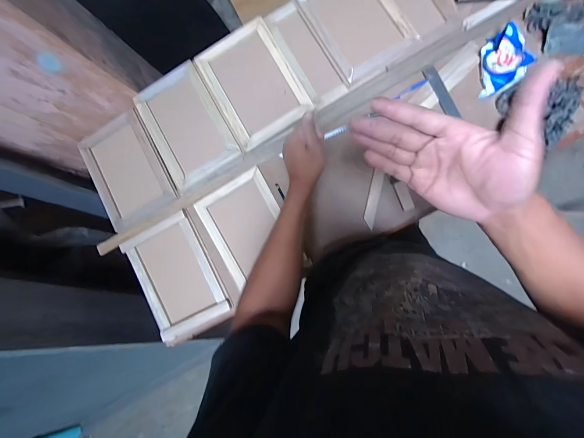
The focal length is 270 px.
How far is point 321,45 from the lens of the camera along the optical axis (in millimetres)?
684

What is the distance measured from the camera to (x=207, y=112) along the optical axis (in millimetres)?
727

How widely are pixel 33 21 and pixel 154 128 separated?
28.6 cm

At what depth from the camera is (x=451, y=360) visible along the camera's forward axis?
8.73 inches

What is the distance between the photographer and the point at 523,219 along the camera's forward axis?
266mm

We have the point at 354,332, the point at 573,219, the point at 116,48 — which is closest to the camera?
the point at 354,332

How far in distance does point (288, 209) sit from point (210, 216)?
14.00 inches

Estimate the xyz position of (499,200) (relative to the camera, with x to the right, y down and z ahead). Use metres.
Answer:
(0.197, -0.018, 0.252)

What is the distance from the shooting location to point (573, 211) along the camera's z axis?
4.185ft

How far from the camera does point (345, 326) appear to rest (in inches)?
11.86

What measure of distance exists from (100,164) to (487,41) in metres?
1.071

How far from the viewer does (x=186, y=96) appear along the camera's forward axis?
0.740 metres

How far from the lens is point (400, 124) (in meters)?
0.257

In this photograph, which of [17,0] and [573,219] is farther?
[573,219]

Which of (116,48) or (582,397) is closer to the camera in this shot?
(582,397)

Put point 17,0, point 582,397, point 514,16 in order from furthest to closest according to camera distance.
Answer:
point 514,16, point 17,0, point 582,397

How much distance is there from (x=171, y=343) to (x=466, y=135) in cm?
79.9

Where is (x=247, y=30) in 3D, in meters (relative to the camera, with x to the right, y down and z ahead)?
(-0.115, -0.502, 0.716)

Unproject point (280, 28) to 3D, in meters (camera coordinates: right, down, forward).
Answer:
(-0.028, -0.499, 0.703)

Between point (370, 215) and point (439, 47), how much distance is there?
0.440 metres

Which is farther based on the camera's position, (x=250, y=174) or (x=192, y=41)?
(x=192, y=41)

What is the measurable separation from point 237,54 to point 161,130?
0.288 m

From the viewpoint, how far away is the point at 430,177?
0.290 m
